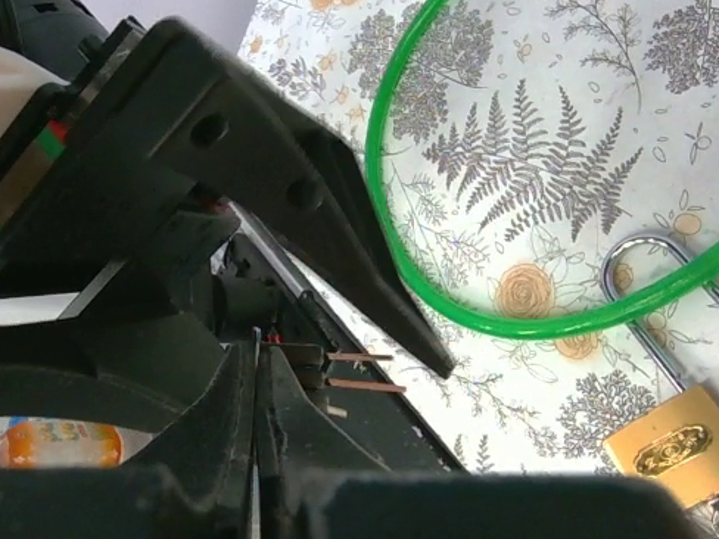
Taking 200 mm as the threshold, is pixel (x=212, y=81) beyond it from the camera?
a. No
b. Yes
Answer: a
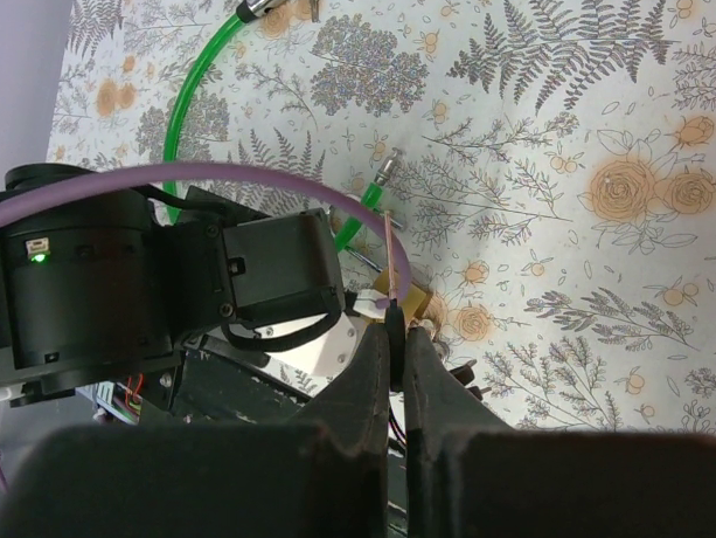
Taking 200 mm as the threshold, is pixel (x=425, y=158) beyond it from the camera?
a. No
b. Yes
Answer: b
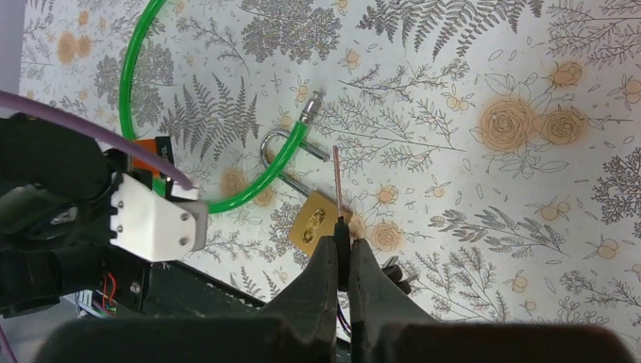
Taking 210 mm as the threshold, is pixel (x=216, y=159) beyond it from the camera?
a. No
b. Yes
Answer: b
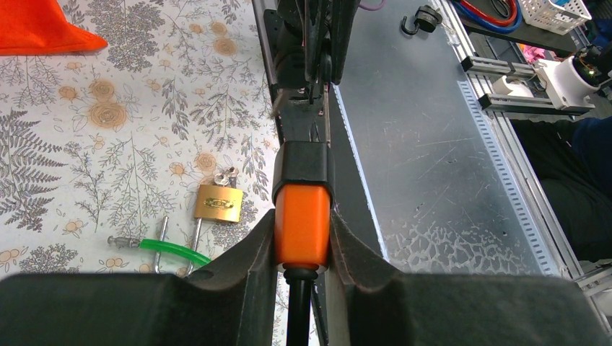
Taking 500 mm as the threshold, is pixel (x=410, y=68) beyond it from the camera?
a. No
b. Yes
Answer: b
